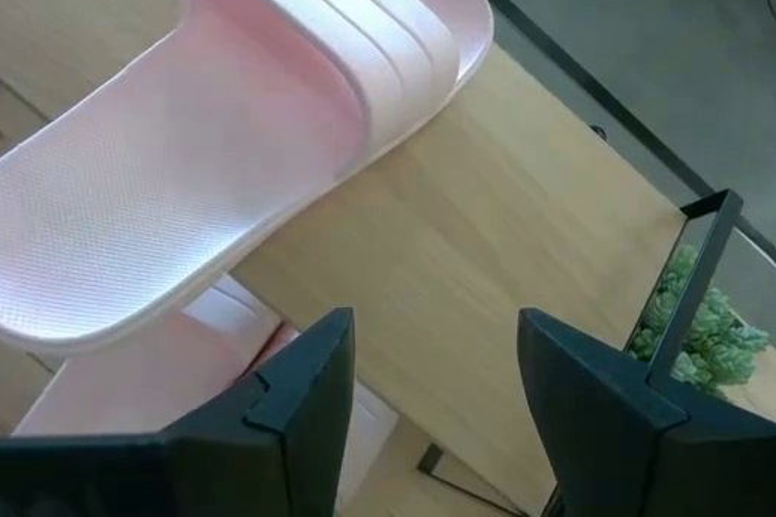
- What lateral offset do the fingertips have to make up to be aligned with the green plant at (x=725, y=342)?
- 188 millimetres right.
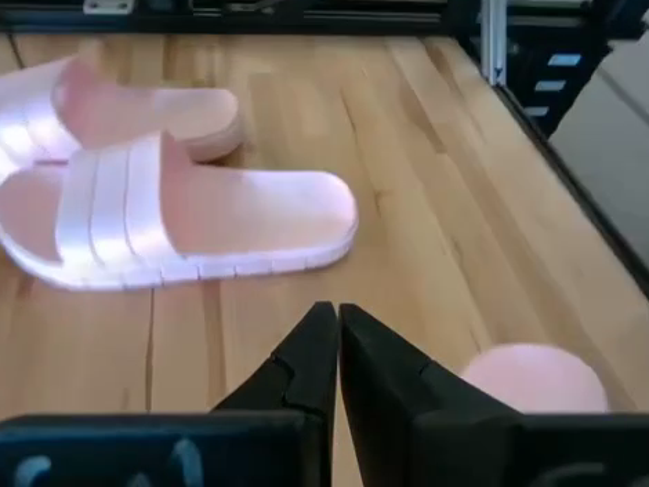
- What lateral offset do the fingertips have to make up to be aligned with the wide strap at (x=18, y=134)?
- 208 millimetres left.
